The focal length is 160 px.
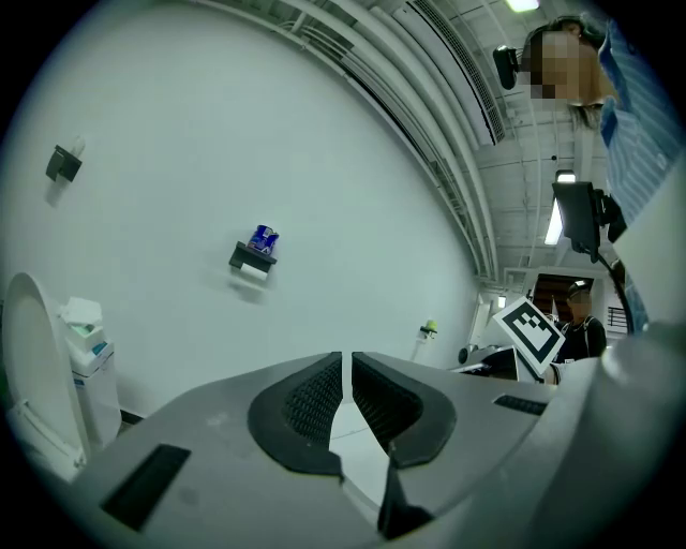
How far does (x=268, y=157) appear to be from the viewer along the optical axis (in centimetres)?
62.9

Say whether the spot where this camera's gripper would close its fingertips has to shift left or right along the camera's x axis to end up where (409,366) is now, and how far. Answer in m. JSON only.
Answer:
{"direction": "right", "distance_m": 0.028}

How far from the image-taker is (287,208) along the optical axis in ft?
2.357

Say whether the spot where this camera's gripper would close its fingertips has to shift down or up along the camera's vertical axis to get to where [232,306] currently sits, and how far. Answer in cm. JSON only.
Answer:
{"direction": "down", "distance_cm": 8.3}

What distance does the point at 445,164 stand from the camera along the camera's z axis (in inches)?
52.13

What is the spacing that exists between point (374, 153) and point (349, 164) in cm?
30.5

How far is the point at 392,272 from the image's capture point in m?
1.223

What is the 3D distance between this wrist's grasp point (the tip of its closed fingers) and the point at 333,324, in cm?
85.4

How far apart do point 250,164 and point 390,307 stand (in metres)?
1.274

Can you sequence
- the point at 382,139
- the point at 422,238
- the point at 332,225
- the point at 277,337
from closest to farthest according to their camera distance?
the point at 277,337
the point at 332,225
the point at 382,139
the point at 422,238

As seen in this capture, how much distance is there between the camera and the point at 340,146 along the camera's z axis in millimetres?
861

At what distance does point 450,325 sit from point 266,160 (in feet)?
9.746

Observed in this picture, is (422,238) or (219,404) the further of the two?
(422,238)

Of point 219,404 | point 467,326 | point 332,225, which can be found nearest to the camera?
point 219,404

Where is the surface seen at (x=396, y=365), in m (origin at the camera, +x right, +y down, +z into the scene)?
(0.029, 0.053, 0.084)

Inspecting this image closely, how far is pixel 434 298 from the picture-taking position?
1.755 meters

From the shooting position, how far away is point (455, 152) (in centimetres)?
115.6

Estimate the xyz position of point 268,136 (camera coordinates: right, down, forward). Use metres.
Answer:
(-0.381, -0.679, 0.610)

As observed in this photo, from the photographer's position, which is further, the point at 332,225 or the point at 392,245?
the point at 392,245

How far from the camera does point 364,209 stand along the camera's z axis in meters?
1.014

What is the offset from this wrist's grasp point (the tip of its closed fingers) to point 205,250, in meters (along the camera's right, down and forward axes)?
(-0.571, -0.149, 0.416)

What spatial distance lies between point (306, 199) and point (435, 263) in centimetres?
156.9

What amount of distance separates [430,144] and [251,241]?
5.580ft

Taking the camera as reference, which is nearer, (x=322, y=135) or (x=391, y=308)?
(x=322, y=135)

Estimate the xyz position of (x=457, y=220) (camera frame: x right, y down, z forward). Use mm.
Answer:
(1461, -709, 1826)

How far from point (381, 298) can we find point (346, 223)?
1.932 ft

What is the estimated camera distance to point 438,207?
173.1 cm
